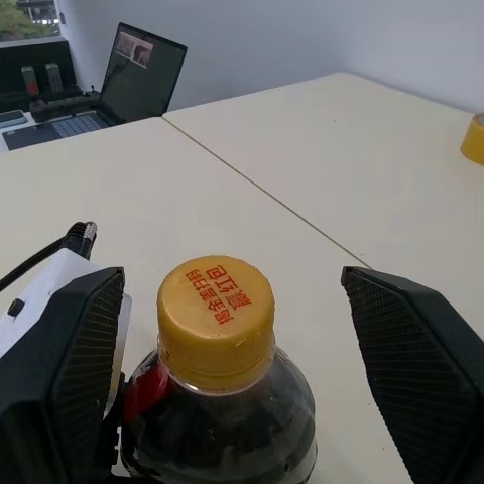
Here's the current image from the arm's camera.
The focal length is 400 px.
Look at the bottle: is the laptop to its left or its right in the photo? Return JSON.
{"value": "left"}
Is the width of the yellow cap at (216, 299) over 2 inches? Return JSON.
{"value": false}
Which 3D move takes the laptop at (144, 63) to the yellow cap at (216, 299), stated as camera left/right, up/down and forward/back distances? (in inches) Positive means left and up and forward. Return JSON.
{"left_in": -4.3, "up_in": -16.0, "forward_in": -30.4}
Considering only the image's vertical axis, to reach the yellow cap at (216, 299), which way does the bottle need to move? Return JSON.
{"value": "up"}
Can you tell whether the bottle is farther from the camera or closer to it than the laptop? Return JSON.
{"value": "closer"}
